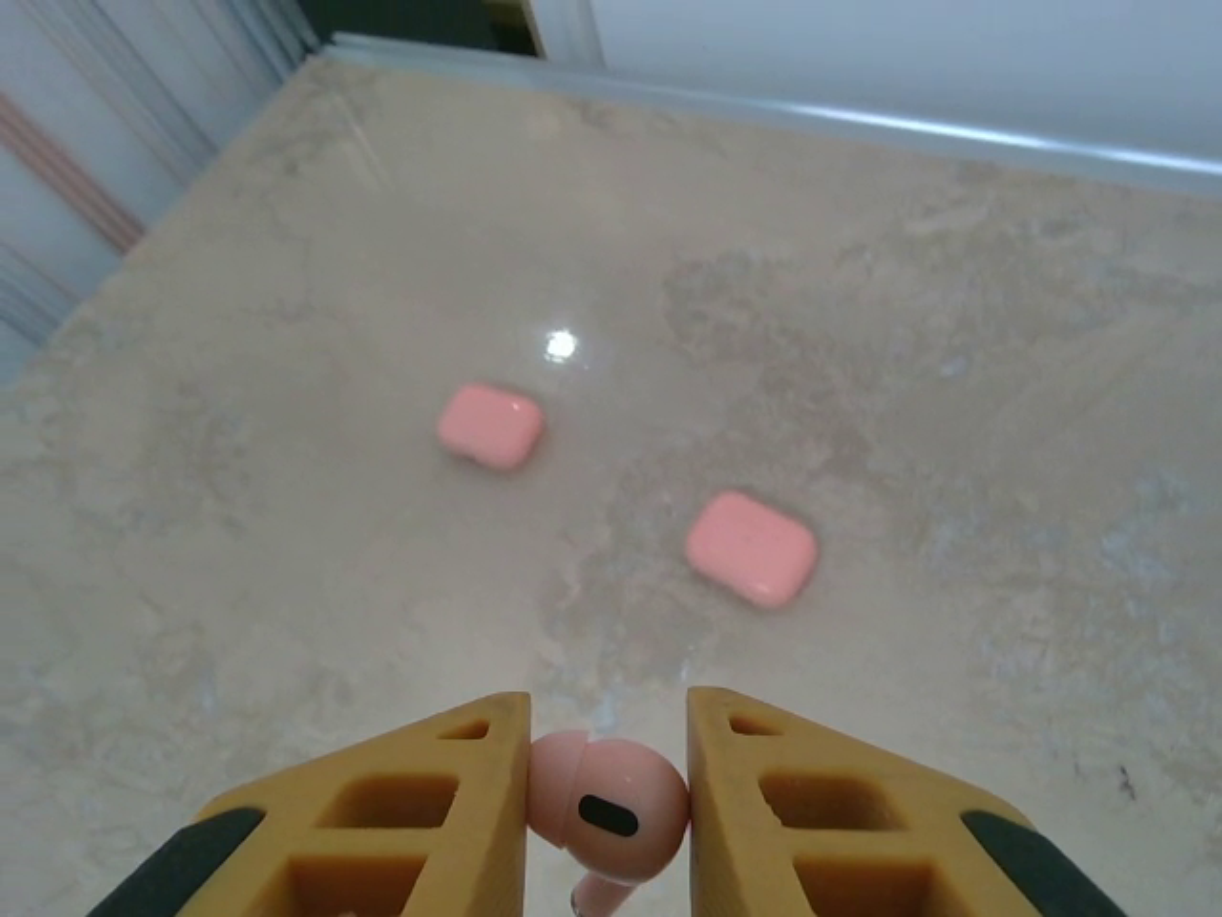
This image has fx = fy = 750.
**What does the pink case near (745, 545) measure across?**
6.0 cm

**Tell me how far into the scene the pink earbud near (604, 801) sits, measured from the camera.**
That's 8.5 cm.

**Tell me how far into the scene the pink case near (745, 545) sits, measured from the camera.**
The camera is 36.2 cm from the pink case near (745, 545).

